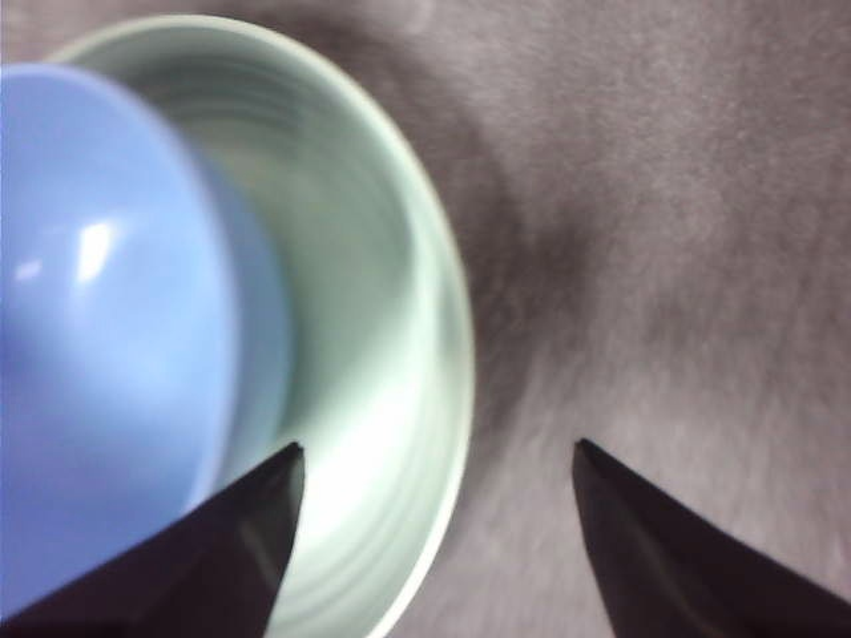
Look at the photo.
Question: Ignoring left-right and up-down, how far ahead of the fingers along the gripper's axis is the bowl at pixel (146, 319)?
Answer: 3.3 in

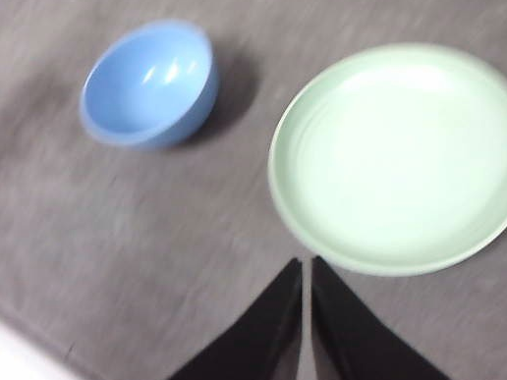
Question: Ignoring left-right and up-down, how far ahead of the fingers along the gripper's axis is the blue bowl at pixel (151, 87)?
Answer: 14.1 in

